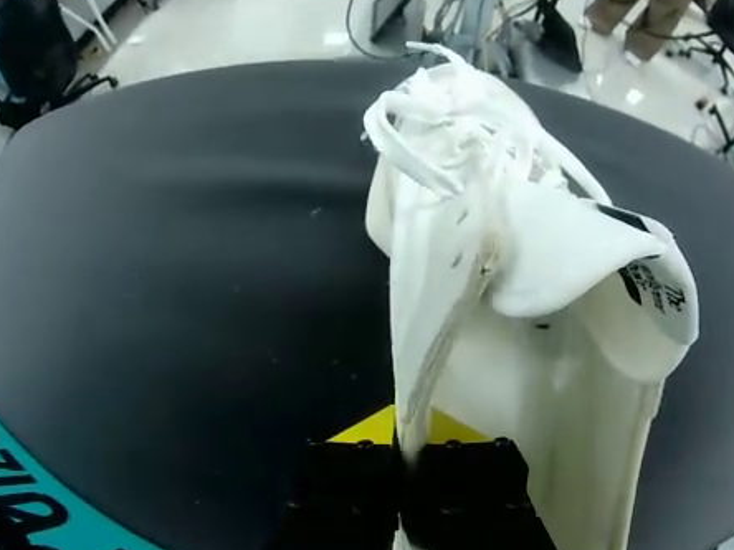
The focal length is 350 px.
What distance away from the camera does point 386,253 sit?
7.74 inches

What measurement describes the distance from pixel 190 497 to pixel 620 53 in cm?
238.9

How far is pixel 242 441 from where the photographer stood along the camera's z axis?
172mm

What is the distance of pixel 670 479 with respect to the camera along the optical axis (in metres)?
0.137

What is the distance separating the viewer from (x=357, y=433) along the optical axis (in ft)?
0.317

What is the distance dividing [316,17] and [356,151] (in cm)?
179.0

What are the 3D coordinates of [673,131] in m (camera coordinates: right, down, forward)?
(1.487, -0.733, 1.116)

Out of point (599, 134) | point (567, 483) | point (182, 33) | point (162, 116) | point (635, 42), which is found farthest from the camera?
point (182, 33)

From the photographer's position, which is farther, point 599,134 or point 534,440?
point 599,134

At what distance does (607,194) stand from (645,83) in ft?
6.356

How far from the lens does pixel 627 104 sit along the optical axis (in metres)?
1.171

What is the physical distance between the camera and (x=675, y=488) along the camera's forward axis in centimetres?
13.4

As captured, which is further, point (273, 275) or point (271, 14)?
point (271, 14)

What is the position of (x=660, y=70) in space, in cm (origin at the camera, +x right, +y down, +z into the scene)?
(173.1, -128.5, 127.5)

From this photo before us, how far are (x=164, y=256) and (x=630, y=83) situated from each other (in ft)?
6.721

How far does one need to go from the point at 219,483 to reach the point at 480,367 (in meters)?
0.163

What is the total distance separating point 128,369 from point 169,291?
63mm

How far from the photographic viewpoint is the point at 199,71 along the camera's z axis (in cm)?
27.3

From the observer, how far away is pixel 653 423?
0.499 feet

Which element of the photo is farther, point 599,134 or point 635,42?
point 635,42

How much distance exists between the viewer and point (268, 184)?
0.723 feet

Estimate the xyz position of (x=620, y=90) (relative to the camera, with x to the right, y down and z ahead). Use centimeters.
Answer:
(121.4, -93.3, 120.2)

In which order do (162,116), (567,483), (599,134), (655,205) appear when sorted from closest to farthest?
1. (567,483)
2. (655,205)
3. (599,134)
4. (162,116)
